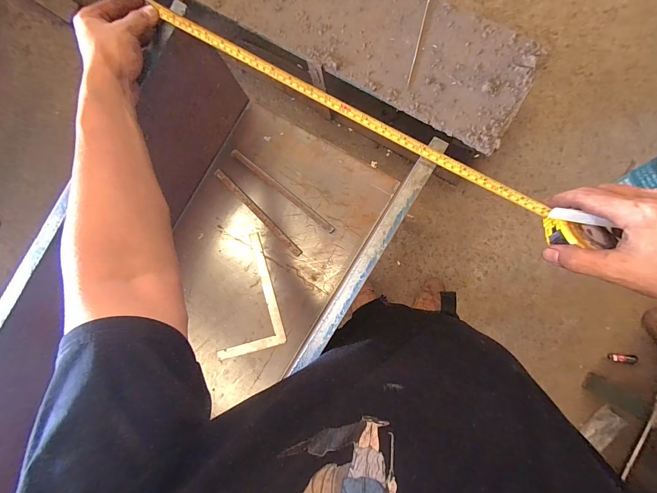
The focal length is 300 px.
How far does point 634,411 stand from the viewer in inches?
47.01

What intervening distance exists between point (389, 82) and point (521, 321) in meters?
1.163

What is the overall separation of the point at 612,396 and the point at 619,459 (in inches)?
9.97

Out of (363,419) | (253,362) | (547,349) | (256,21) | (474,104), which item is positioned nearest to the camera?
(363,419)

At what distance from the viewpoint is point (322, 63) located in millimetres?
1056

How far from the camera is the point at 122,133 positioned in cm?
32.3

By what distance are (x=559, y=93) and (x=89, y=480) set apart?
1845 millimetres

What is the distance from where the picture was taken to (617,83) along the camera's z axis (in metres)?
1.309

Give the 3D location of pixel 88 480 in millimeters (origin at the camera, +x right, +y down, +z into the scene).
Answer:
(-139, 136, 173)

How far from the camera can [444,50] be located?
39.99 inches

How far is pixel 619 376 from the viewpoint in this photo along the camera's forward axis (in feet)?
4.023

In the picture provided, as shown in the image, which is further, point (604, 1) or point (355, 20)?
point (604, 1)

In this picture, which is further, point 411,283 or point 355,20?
point 411,283

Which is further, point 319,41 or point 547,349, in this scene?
point 547,349

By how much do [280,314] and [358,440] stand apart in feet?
1.360

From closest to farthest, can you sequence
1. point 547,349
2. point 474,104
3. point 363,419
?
point 363,419
point 474,104
point 547,349

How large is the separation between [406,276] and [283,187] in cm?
94.2

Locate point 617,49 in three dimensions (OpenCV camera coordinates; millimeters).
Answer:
(1273, -866, 1309)

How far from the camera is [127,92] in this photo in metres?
0.353

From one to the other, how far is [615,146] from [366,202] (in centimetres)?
143.2

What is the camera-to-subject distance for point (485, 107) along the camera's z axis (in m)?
0.989

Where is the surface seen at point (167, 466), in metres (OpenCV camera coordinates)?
(-0.103, 0.140, 0.190)

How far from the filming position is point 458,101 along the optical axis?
100.1 cm
